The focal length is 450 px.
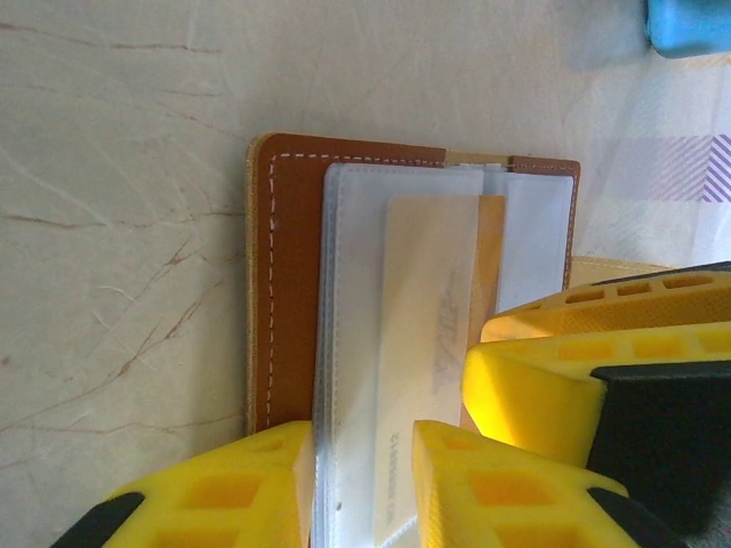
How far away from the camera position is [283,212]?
7.8 centimetres

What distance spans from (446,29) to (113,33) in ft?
0.278

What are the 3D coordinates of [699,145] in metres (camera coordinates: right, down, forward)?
(0.359, -0.137, 0.468)

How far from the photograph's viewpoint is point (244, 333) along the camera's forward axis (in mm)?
84

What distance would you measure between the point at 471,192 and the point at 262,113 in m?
0.059

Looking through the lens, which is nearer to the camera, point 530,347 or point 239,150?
point 239,150

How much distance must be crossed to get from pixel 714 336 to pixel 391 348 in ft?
0.203

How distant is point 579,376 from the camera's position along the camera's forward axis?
0.258 ft

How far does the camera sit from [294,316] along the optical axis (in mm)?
83

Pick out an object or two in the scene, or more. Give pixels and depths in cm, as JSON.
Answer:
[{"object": "blue rounded tray", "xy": [691, 30], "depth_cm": 23.4}]

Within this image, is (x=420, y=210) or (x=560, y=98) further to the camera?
(x=560, y=98)

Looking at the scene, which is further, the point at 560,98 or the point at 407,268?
the point at 560,98

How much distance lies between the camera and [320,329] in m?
0.087

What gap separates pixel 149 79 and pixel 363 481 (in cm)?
8.9

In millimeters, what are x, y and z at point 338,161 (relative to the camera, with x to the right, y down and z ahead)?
(-4, -21, 84)

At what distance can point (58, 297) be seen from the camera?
61mm

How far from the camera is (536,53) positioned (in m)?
0.156

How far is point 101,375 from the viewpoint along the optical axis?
0.066 m
